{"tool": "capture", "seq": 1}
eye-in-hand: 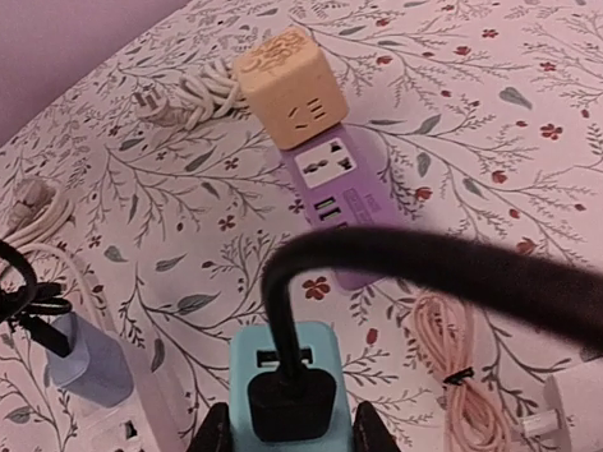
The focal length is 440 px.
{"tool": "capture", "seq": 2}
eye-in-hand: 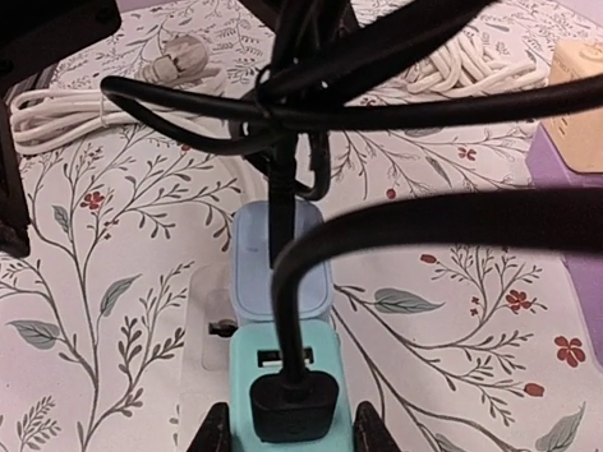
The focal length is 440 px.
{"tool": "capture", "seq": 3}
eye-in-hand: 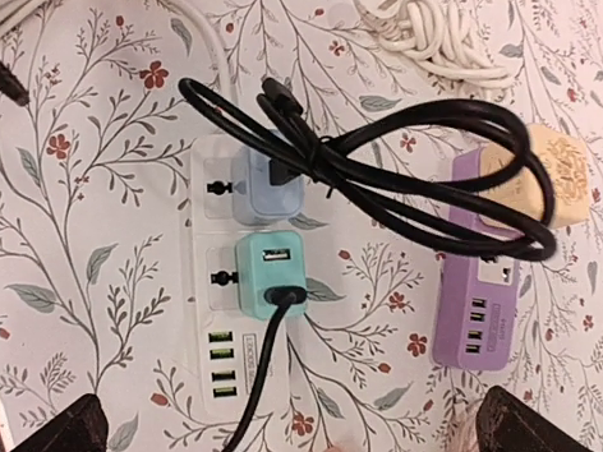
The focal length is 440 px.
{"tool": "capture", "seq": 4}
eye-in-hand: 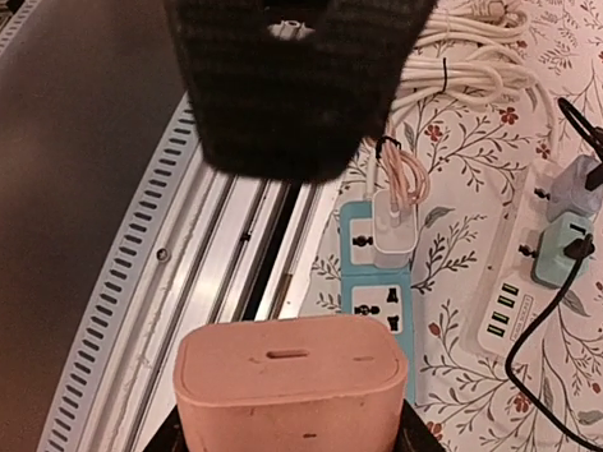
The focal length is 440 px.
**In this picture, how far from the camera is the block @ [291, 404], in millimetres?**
66

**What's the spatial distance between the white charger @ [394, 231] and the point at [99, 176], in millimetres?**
283

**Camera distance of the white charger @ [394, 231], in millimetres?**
262

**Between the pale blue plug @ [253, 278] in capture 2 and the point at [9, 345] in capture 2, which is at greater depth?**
point at [9, 345] in capture 2

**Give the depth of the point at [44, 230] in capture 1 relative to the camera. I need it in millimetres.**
379

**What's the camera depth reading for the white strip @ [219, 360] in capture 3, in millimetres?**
225

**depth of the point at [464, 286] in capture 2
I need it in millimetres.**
198

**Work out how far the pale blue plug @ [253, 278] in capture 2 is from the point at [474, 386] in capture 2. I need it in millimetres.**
112

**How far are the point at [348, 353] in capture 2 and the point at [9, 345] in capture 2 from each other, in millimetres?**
161

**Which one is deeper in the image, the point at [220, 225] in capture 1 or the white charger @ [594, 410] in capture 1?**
point at [220, 225] in capture 1

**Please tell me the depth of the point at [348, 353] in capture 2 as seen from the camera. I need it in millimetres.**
178

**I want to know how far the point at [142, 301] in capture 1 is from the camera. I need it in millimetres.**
299

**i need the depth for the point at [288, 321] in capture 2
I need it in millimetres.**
65

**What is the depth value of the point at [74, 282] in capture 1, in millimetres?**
333

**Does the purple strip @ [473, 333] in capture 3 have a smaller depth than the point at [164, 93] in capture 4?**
yes

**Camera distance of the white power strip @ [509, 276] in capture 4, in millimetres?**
285

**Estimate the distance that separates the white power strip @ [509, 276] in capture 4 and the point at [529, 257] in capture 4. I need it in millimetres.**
22

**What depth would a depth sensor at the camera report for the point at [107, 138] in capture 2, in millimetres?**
291

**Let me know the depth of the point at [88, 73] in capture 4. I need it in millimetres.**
434

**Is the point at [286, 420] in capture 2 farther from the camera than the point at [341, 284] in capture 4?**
no

